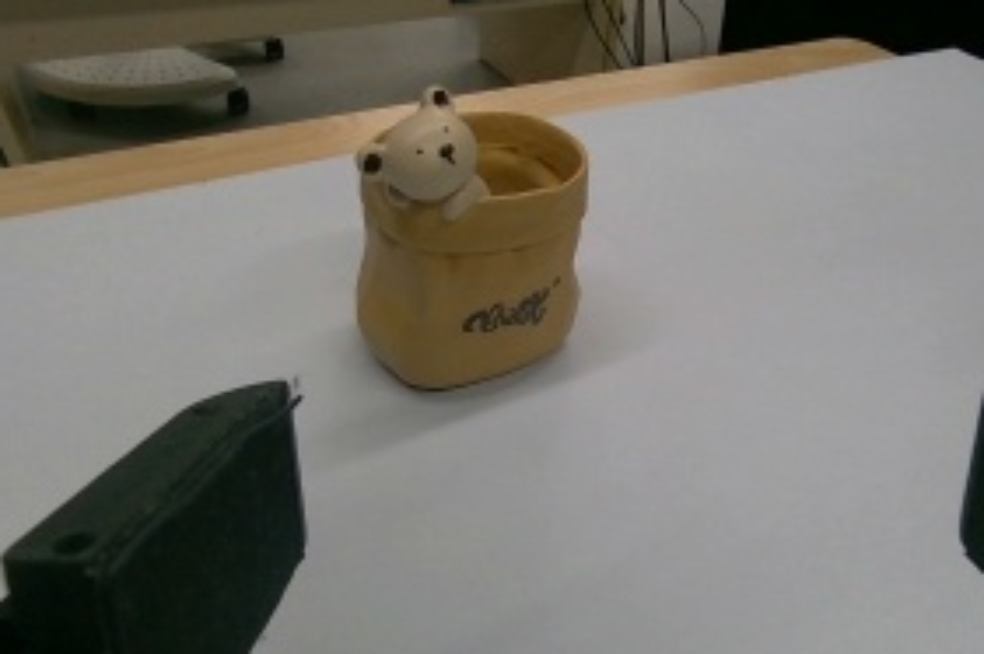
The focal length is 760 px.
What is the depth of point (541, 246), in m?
0.26
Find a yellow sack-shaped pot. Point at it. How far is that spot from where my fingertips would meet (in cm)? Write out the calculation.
Where the fingertips would meet: pixel (619, 421), depth: about 11.4 cm
Yellow sack-shaped pot: pixel (470, 257), depth: about 24.5 cm
Ahead = object depth - fingertip depth = 24.5 - 11.4 = 13.1 cm
Right of the fingertips: about -3.7 cm
Down from the fingertips: about -4.4 cm
Total distance = sqrt(ahead^2 + right^2 + down^2) = sqrt(13.1^2 + (-3.7)^2 + (-4.4)^2) = 14.3 cm
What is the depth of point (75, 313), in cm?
30.0
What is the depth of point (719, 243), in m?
0.37
